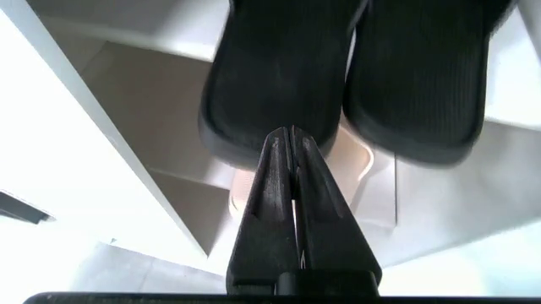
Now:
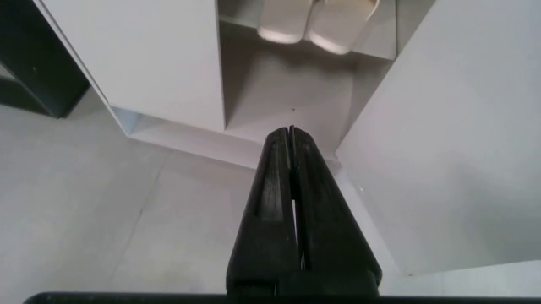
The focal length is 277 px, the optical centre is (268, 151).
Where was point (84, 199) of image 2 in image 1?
out of view
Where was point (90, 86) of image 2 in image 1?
hidden
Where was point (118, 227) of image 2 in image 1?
out of view
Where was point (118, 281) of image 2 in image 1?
out of view
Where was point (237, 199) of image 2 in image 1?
out of view
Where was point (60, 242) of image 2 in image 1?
out of view
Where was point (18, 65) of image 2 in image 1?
out of view
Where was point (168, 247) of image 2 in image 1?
out of view
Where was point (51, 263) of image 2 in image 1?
out of view
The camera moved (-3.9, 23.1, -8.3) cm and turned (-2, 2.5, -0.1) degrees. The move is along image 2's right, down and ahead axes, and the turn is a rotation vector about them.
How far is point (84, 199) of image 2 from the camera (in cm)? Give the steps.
In image 1: out of view, so can't triangulate
Estimated depth ≈ 75.7 cm
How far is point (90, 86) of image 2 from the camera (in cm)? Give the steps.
In image 1: hidden, so can't triangulate
Estimated depth ≈ 87.2 cm
